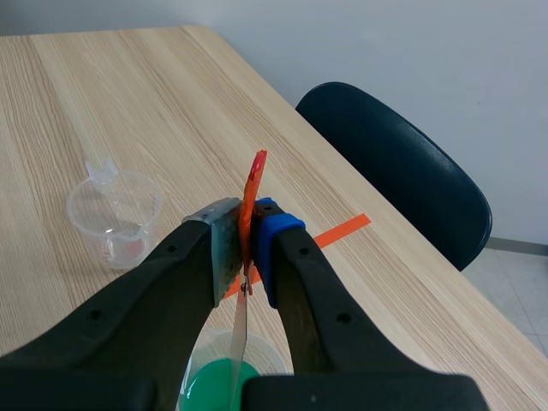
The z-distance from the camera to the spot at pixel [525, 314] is 141 cm.
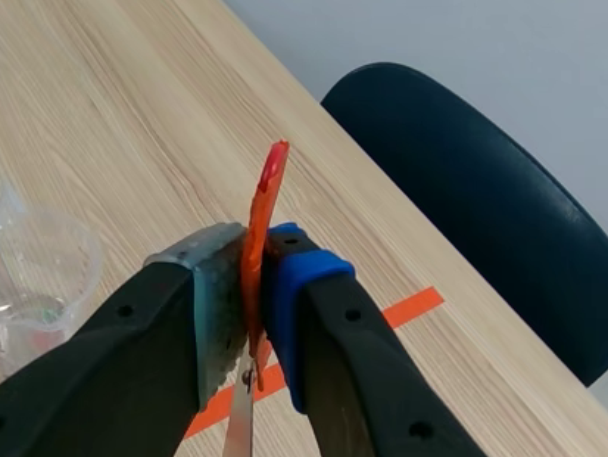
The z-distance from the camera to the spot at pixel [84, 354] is 8 cm.
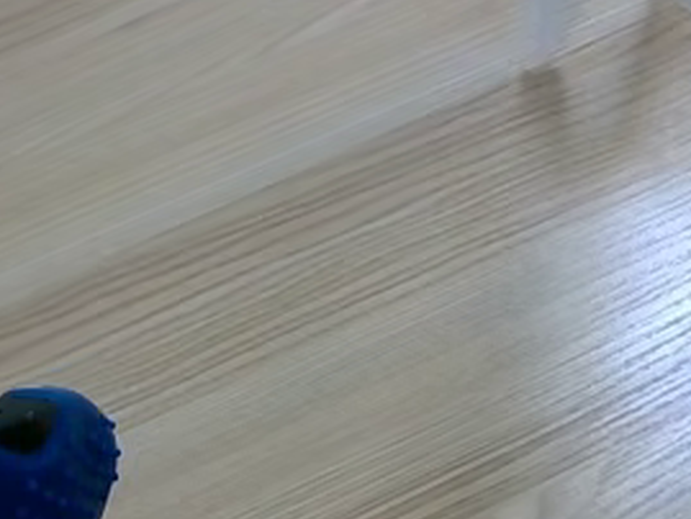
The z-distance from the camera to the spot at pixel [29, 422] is 10 cm.
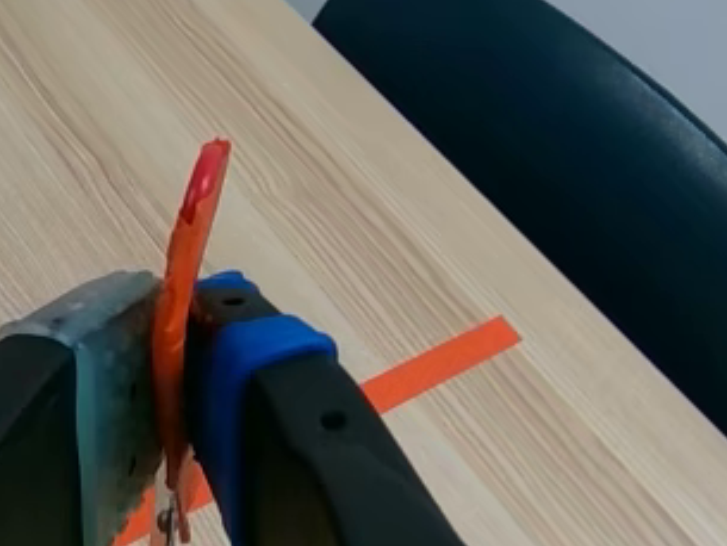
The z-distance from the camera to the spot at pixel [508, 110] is 65 cm.
